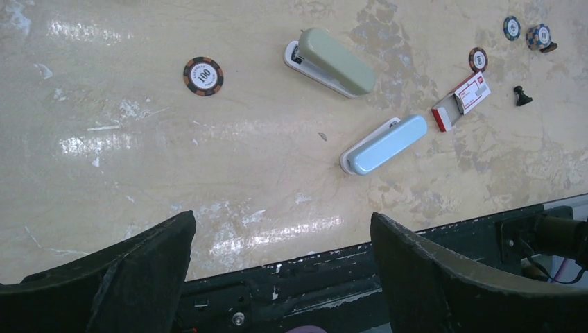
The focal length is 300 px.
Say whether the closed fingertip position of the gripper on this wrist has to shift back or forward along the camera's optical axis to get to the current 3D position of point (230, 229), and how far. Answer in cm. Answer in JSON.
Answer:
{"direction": "forward", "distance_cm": 17.3}

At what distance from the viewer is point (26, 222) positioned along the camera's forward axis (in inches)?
10.03

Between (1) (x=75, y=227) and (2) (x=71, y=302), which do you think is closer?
(2) (x=71, y=302)

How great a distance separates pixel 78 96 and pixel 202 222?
0.162 m

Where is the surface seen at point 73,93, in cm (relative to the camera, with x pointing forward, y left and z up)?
(26.5, 20.3, 6.8)

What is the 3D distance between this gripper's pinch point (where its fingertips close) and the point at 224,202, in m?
0.185

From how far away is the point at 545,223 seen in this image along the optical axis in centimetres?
49.0

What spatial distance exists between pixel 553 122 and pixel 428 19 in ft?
1.093

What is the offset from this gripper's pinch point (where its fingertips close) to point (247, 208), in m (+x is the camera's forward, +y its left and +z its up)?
(0.180, 0.049, -0.019)

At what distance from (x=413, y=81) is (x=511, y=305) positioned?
0.409 m

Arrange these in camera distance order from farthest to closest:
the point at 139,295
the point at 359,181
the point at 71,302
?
the point at 359,181 → the point at 139,295 → the point at 71,302

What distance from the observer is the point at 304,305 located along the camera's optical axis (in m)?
0.352

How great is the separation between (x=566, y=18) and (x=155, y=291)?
780 mm

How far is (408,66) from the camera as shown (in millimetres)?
410

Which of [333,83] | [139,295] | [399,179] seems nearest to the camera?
[139,295]

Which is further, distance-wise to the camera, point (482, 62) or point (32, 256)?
point (482, 62)

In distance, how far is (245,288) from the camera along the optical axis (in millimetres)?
324

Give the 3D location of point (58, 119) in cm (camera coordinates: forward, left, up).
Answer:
(26.2, 21.3, 4.4)

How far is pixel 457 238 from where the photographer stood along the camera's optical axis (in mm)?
449

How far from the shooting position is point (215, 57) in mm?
312

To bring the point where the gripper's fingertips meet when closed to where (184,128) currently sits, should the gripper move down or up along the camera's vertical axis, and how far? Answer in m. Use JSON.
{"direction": "up", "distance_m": 0.065}

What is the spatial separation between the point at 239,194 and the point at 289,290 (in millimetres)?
127

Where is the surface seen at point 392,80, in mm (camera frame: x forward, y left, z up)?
(400, -127, 119)

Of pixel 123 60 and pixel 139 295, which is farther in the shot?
pixel 123 60

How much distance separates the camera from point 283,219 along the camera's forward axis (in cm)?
34.5

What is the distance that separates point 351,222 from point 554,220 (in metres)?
0.369

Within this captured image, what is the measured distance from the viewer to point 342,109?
372mm
